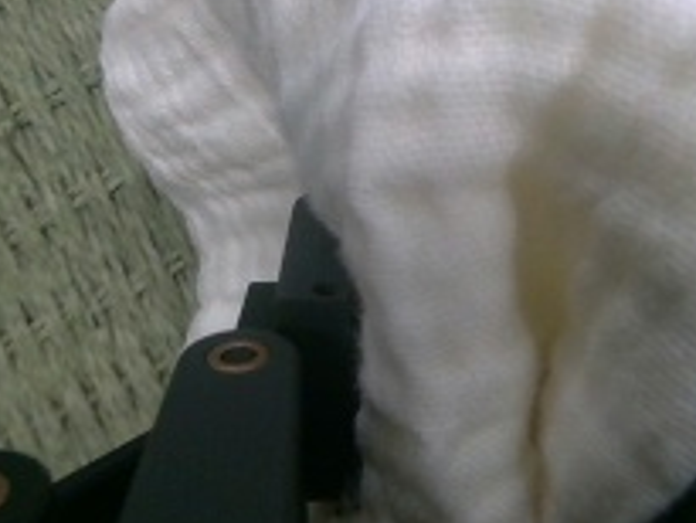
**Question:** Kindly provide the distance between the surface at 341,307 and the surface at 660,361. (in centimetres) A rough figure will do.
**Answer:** 3 centimeters

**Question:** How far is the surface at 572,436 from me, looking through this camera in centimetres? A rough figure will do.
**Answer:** 7 centimeters

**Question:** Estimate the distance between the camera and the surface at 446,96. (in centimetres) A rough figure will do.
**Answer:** 7 centimeters

